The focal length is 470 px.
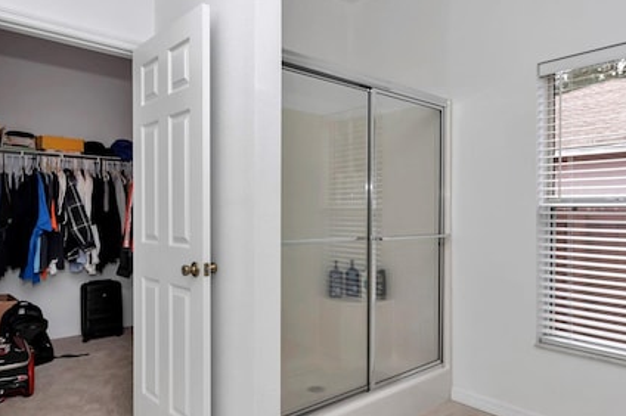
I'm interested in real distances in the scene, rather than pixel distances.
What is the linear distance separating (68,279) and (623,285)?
4.22 m

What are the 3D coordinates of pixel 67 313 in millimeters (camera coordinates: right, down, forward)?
(-2288, 982, 4170)

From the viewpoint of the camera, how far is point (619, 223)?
8.29 ft

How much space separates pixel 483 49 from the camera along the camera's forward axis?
299 cm

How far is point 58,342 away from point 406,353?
3.05 meters

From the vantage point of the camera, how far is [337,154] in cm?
250

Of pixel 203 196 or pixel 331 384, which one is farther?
pixel 331 384

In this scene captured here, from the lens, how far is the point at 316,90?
236 cm

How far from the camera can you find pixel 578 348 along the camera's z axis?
2.60m

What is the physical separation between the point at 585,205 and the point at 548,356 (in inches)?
33.4

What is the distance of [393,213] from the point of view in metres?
2.82

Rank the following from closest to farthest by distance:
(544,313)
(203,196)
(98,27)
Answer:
(203,196), (98,27), (544,313)

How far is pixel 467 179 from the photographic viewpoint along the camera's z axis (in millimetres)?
3063

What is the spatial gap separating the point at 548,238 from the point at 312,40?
2.16 meters

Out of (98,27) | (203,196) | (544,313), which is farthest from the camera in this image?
(544,313)

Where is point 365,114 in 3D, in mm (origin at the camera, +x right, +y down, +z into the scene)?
(282, -516, 2621)

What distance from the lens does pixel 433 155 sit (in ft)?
10.2

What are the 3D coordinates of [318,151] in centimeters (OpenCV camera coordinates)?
(2, -29, 241)

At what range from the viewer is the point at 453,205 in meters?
3.13

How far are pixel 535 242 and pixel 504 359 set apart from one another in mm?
723

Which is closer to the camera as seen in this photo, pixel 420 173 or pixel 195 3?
pixel 195 3

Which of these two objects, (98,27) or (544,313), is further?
(544,313)

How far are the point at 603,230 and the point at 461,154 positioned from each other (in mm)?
894
